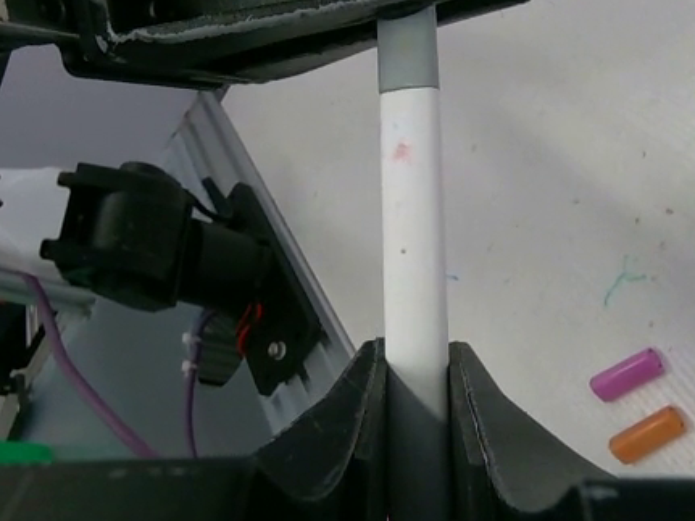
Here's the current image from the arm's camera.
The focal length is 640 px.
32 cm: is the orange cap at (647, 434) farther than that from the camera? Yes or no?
No

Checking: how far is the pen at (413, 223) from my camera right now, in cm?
I'd say 13 cm.

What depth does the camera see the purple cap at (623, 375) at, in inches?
Depth: 10 in.

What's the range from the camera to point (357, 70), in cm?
Maybe 50 cm.

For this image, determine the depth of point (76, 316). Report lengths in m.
Depth: 0.81 m.

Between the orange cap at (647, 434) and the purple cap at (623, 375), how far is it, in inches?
I get 1 in.

